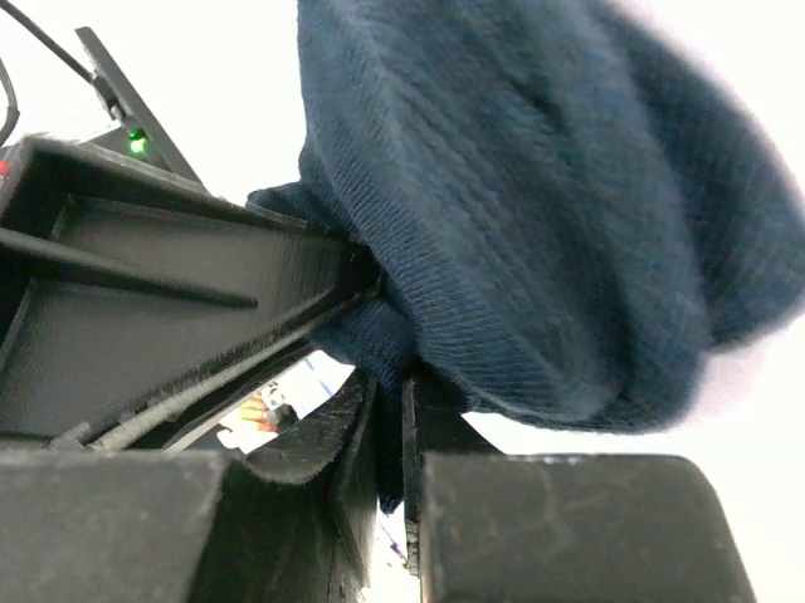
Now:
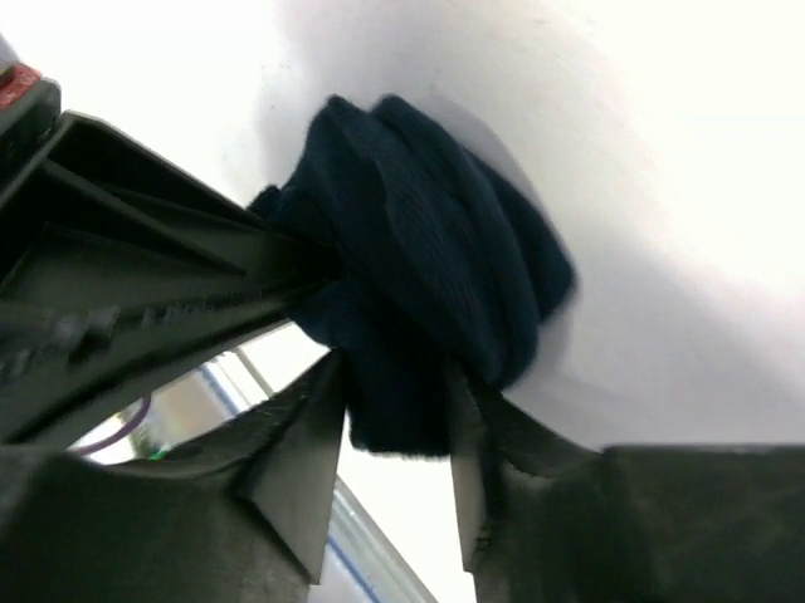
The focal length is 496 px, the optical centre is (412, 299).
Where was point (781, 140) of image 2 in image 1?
out of view
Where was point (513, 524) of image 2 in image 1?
on the gripper
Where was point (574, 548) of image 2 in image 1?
on the gripper
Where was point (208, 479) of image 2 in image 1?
on the gripper
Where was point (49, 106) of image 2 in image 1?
moved
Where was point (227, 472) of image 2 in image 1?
on the gripper
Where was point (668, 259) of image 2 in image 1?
out of view
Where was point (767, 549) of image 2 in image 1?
on the gripper
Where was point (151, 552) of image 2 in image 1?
on the gripper
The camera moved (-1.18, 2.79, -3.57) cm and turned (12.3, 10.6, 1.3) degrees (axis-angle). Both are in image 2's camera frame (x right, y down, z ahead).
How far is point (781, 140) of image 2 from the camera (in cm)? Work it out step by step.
In image 1: out of view, so can't triangulate
Estimated depth ≈ 7.3 cm
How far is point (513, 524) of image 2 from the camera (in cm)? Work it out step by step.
In image 1: it moves with the camera, so can't triangulate
Estimated depth ≈ 5.6 cm
